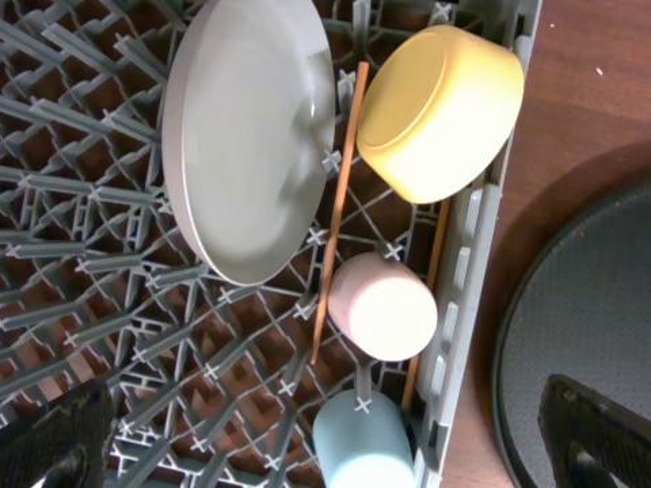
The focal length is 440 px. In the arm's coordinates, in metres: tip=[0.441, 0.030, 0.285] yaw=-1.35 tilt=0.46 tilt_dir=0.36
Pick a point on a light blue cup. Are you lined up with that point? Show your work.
Light blue cup: pixel (361, 439)
Spot straight below the gripper: (349, 297)
Offset right in the image ≈ 0.008 m
Offset up in the image ≈ -0.099 m
Image right, in the arm's axes = (cos(yaw), sin(yaw)) = (cos(-1.35), sin(-1.35)) = (0.219, -0.976)
Image up, in the arm's axes = (-sin(yaw), cos(yaw)) = (0.976, 0.219)
Move = offset right × image right + offset up × image up = 0.008 × (0.219, -0.976) + (-0.099) × (0.976, 0.219) = (-0.095, -0.029) m
New position = tip + move = (0.441, 0.030) + (-0.095, -0.029) = (0.346, 0.001) m
Length of the move = √((-0.095)² + (-0.029)²) = 0.099 m
Lined up (within 0.02 m)? 0.099 ≥ 0.02, so no
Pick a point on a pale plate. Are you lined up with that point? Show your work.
Pale plate: pixel (250, 102)
Spot straight below the gripper: (349, 297)
Offset right in the image ≈ -0.065 m
Offset up in the image ≈ 0.125 m
Image right, in the arm's axes = (cos(yaw), sin(yaw)) = (cos(-1.35), sin(-1.35)) = (0.219, -0.976)
Image up, in the arm's axes = (-sin(yaw), cos(yaw)) = (0.976, 0.219)
Move = offset right × image right + offset up × image up = -0.065 × (0.219, -0.976) + 0.125 × (0.976, 0.219) = (0.108, 0.091) m
New position = tip + move = (0.441, 0.030) + (0.108, 0.091) = (0.549, 0.121) m
Length of the move = √(0.108² + 0.091²) = 0.141 m
Lined up (within 0.02 m)? 0.141 ≥ 0.02, so no
